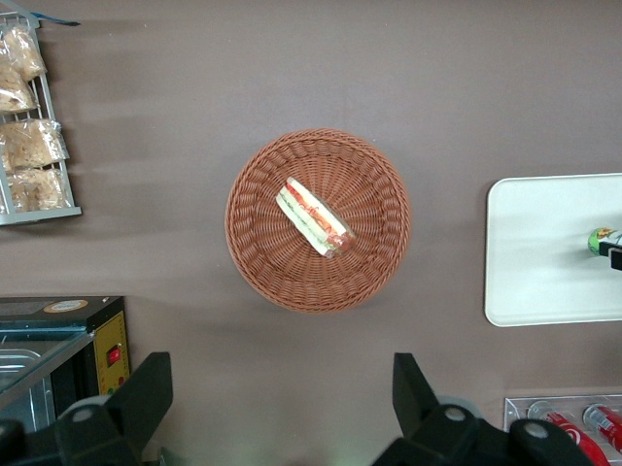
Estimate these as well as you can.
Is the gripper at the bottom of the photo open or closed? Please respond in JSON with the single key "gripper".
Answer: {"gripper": "open"}
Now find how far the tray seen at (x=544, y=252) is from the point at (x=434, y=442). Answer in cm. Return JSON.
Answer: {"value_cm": 65.9}
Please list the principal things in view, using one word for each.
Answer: Basket, sandwich, bread, rack, oven, tray, drinks, gripper
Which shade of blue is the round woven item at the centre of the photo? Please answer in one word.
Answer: Brown
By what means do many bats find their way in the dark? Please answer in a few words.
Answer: By using echolocation
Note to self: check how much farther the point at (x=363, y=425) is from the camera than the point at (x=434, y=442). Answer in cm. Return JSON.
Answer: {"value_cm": 59.2}
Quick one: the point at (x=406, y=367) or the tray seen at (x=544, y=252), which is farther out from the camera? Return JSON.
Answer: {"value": "tray seen at (x=544, y=252)"}
